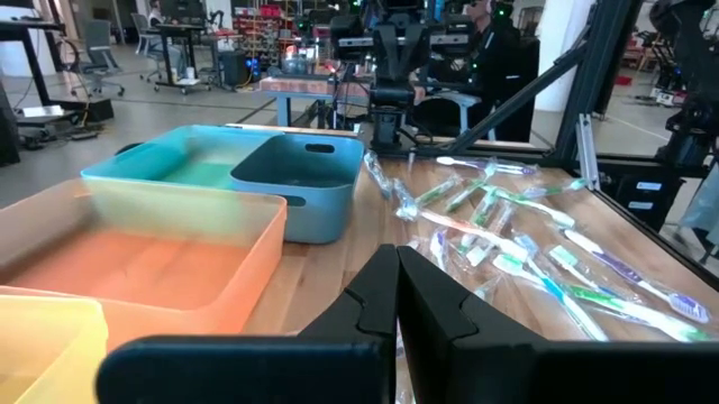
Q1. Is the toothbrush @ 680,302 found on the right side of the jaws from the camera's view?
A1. Yes.

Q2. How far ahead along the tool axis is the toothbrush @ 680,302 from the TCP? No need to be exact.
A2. Looks like 20 cm.

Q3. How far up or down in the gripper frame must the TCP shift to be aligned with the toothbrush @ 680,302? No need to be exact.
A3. Move the gripper 15 cm down.

